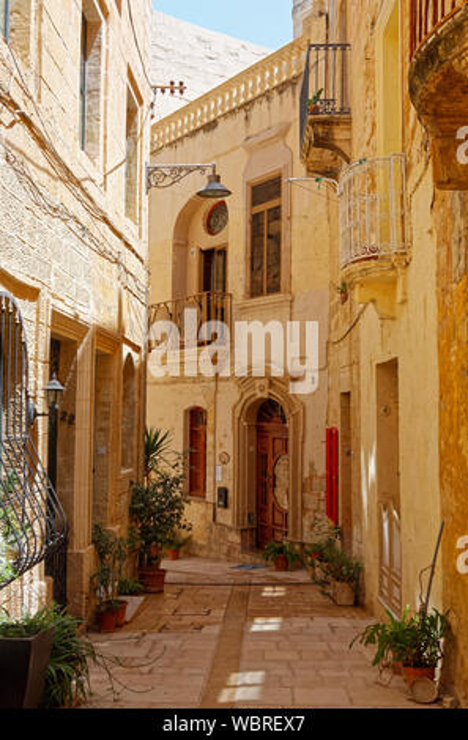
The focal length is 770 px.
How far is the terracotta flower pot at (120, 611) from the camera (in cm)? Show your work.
Endpoints: (122, 600), (119, 627)
True span ~ 30.0 cm
Span in the image = sqrt((122 - 119)**2 + (627 - 600)**2) = 27 px
Distance = focal length * true span / span in the image = 770 * 30.0 / 27 = 855.6 cm
